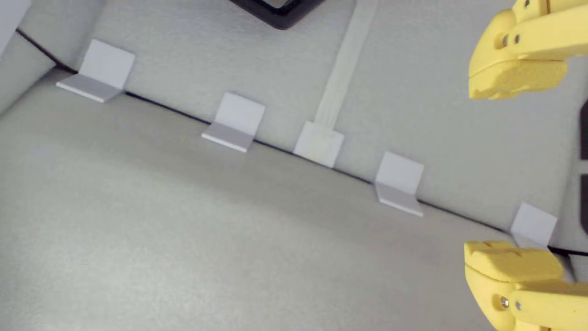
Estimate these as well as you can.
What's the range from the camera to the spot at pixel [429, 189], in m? Roughly 0.628m
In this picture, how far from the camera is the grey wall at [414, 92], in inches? Roughly 25.6in
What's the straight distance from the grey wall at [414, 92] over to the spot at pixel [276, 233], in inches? Roughly 15.5in
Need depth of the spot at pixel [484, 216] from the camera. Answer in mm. Roughly 630mm
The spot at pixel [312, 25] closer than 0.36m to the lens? No
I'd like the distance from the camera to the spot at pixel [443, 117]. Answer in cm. Roughly 64.9cm
